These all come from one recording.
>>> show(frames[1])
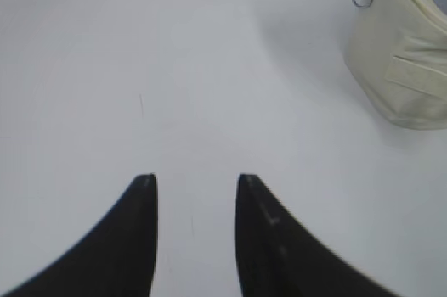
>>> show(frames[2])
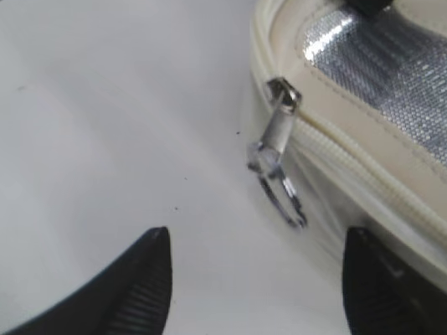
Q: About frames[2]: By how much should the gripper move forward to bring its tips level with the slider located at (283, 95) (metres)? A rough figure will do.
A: 0.01 m
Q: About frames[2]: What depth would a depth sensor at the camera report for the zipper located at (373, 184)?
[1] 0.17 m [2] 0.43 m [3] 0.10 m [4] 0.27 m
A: 3
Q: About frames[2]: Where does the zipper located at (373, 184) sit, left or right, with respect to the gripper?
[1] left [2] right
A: 2
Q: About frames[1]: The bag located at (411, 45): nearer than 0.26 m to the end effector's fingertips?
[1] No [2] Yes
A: 1
